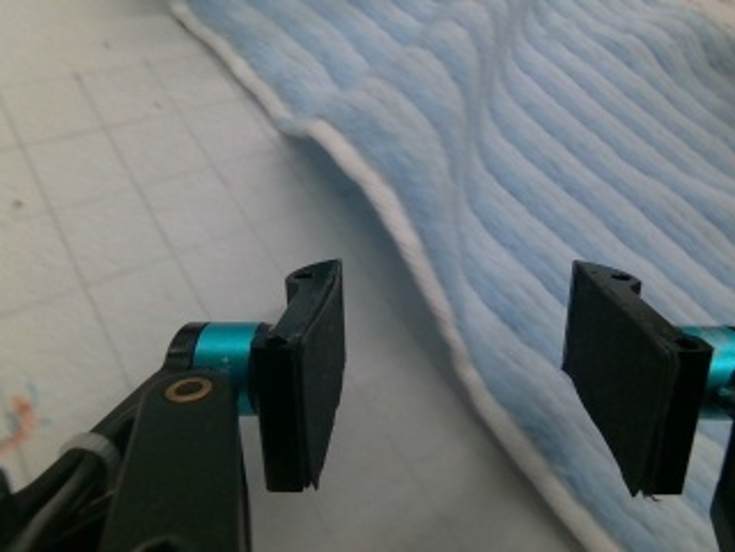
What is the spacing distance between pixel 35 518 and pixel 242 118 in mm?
125

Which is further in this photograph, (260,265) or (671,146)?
(671,146)

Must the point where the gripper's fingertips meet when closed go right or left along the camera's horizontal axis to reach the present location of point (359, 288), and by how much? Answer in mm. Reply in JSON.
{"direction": "left", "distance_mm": 21}

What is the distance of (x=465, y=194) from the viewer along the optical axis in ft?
0.495

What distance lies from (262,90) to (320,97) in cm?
1.9

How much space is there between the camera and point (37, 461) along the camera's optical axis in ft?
0.313

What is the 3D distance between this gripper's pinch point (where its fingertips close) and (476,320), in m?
0.020

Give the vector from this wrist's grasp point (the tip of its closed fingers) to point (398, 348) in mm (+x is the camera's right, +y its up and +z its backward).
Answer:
(-11, -10, -9)

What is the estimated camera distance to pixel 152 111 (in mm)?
151

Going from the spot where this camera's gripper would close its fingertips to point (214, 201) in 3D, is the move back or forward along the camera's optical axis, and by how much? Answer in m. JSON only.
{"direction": "forward", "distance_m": 0.024}

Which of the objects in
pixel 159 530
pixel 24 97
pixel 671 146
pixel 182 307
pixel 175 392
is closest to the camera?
pixel 159 530

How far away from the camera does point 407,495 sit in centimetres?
10.2

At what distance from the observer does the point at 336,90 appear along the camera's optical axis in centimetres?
17.2

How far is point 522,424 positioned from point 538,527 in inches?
0.87

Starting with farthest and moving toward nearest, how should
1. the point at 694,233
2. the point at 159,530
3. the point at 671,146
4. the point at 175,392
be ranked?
the point at 671,146 > the point at 694,233 > the point at 175,392 > the point at 159,530

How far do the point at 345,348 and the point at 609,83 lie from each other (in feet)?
0.593

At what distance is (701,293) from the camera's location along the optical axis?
0.494 ft

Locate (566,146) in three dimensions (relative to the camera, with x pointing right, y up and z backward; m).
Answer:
(0.074, 0.049, -0.180)

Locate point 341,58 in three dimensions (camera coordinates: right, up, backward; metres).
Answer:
(-0.009, 0.079, -0.183)

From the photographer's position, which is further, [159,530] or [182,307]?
[182,307]

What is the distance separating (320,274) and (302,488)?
3.7 cm

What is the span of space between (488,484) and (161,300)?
0.084 metres

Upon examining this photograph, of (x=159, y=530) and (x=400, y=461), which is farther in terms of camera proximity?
(x=400, y=461)

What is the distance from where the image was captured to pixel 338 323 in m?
0.092

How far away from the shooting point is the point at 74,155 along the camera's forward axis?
136 mm

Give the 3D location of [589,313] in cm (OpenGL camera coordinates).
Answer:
(4.2, -0.7, -9.1)

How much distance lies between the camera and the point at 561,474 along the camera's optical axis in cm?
11.0
